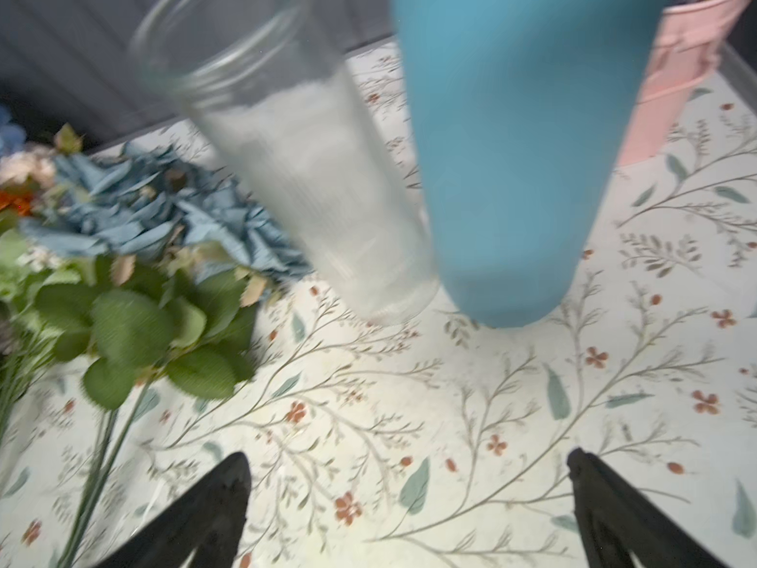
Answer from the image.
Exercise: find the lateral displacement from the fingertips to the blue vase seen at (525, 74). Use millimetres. About 26 mm right.
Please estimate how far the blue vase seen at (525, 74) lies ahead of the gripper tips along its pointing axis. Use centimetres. Approximately 3.2 cm.
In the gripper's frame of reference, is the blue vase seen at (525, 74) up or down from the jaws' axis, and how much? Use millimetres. Move the gripper 96 mm up.
